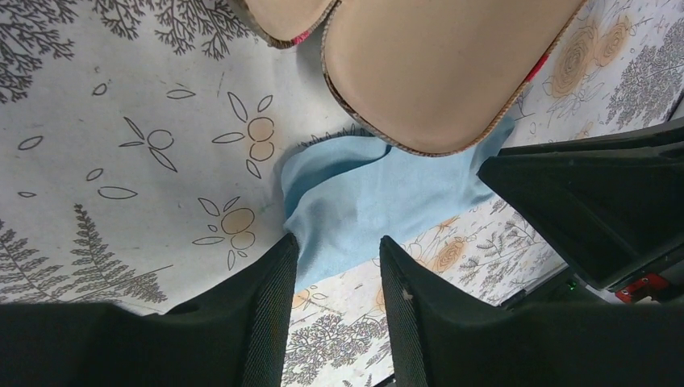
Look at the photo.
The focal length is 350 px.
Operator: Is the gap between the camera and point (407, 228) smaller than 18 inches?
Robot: yes
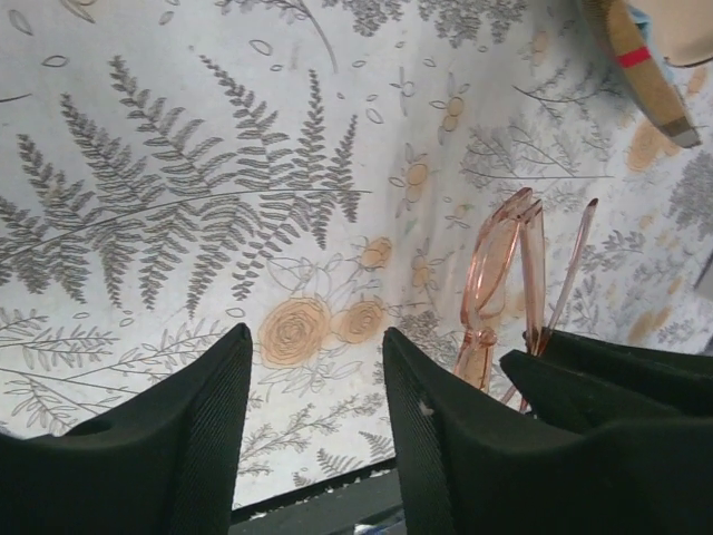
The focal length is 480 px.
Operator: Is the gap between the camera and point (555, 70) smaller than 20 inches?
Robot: yes
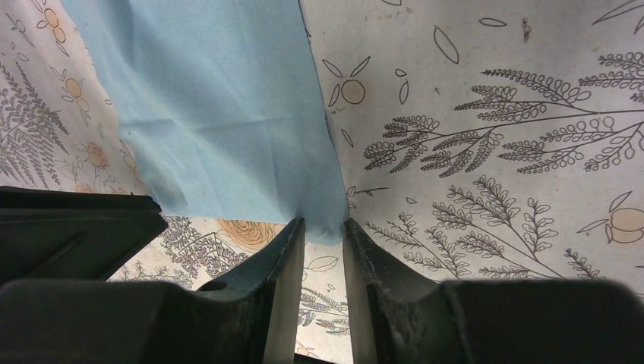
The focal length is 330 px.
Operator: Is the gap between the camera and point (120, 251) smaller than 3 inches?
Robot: no
